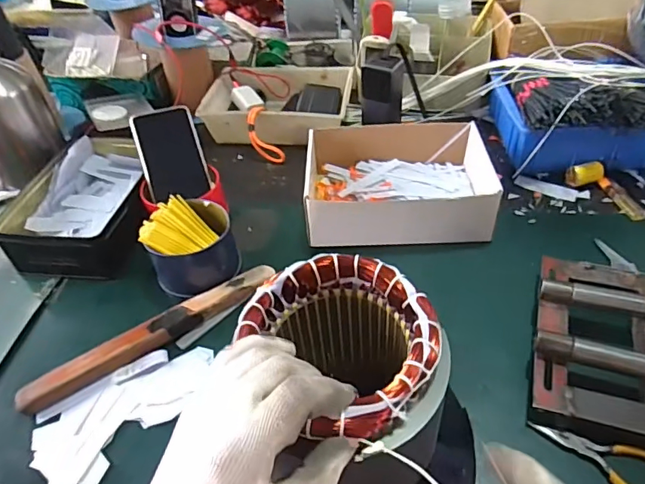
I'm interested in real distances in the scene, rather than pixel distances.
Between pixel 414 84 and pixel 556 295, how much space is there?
1.567 feet

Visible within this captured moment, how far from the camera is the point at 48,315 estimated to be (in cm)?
58.4

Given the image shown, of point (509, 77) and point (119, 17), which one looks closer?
point (509, 77)

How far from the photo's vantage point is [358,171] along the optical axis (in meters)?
0.71

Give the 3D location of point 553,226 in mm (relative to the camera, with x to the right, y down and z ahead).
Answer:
(315, -21, 631)

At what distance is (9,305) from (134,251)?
0.494 feet

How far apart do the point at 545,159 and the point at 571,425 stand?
41.8 cm

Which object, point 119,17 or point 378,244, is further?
point 119,17

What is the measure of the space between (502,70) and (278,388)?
2.276ft

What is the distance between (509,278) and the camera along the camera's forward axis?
0.57 m

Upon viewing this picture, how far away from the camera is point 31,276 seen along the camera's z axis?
624 mm

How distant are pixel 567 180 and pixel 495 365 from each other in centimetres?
35.2

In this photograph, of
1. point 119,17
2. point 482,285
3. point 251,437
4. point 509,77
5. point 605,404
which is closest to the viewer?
point 251,437

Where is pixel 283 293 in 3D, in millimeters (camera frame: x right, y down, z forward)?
(-29, 40, 372)

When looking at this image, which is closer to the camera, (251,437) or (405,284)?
(251,437)

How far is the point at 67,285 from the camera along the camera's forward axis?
2.020 feet

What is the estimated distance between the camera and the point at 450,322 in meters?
0.54

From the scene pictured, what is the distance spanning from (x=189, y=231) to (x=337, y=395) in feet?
1.21

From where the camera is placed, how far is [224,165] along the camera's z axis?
2.584ft

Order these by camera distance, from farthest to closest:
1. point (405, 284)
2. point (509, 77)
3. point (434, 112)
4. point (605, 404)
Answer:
1. point (434, 112)
2. point (509, 77)
3. point (605, 404)
4. point (405, 284)

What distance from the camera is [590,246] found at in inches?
23.41

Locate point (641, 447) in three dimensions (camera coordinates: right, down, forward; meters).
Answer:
(0.283, 0.182, 0.407)

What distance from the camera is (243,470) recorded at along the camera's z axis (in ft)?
0.79
